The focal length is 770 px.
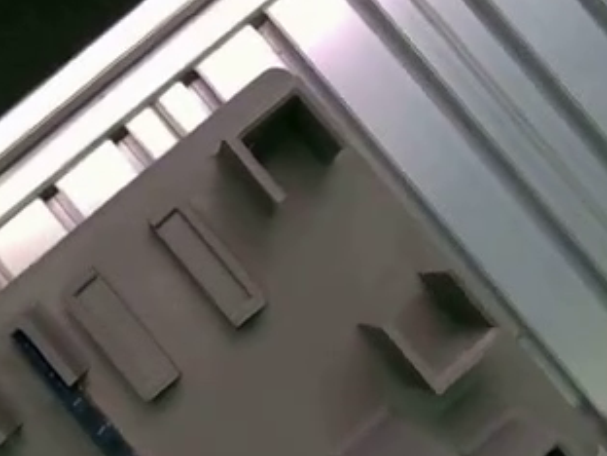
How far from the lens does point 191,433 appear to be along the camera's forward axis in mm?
319

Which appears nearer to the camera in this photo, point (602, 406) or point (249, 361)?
point (249, 361)

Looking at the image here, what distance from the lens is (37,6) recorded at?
111.5 cm

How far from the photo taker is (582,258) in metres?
0.359

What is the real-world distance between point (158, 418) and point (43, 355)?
0.185 ft

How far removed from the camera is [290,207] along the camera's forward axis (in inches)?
13.07

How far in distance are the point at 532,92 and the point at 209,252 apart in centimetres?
16.0

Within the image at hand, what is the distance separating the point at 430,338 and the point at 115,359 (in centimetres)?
13.1

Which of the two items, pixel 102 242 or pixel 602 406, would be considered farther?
pixel 602 406

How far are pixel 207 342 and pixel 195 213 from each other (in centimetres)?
5.5

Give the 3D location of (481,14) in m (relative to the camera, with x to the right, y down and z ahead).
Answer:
(0.077, -0.094, 0.359)

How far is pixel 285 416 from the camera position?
32.6 centimetres

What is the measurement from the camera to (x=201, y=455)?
1.047 feet

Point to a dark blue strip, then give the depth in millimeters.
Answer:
[98,439], 291 millimeters

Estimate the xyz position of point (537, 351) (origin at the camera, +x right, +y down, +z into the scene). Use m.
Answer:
(0.101, 0.054, 0.355)

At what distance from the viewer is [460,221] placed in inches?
13.76

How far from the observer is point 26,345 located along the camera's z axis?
0.289m

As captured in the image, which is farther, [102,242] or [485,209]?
[485,209]
